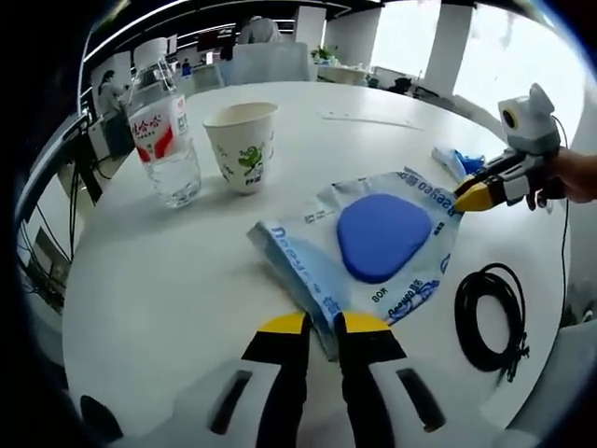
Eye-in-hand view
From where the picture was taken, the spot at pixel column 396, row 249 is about 15.9cm away.
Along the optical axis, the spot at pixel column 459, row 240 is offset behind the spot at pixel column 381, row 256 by 3.1cm.
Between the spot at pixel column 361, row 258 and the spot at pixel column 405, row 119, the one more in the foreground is the spot at pixel column 361, row 258.
